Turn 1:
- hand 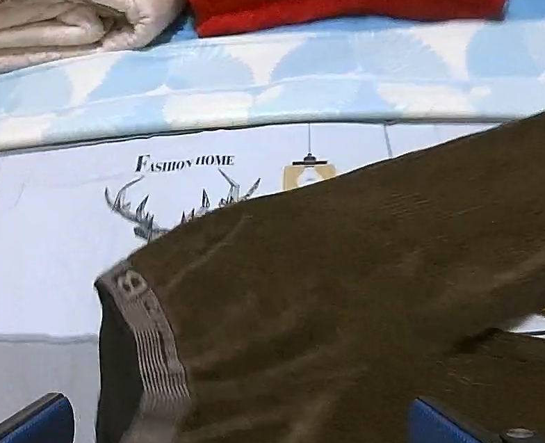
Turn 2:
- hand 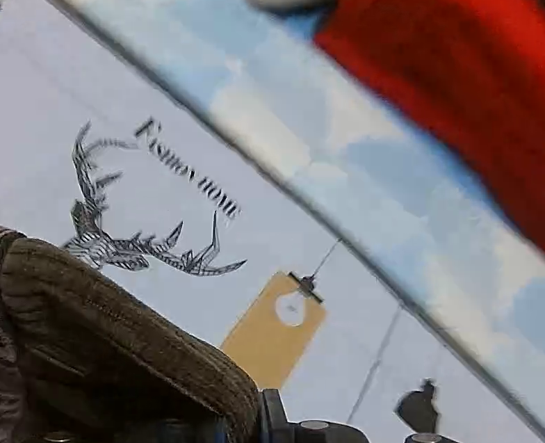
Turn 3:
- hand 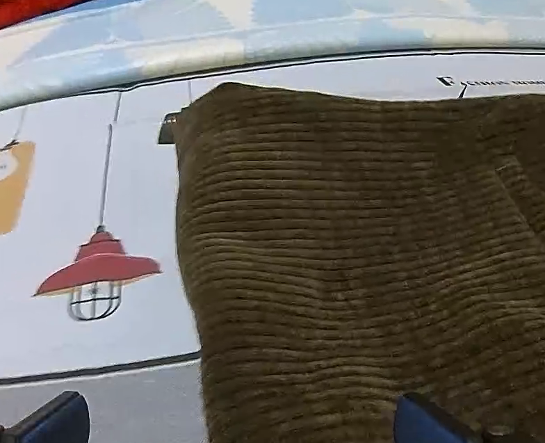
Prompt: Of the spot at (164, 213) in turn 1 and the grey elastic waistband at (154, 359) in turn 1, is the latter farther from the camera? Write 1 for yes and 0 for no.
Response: 0

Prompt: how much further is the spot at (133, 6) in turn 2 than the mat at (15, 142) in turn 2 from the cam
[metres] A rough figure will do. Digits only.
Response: 0.18

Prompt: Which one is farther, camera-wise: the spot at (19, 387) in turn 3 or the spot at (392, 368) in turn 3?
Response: spot at (19, 387) in turn 3

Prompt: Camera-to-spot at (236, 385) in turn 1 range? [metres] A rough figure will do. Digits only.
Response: 0.41

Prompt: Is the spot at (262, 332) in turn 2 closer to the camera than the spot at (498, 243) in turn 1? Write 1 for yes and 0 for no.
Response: 1

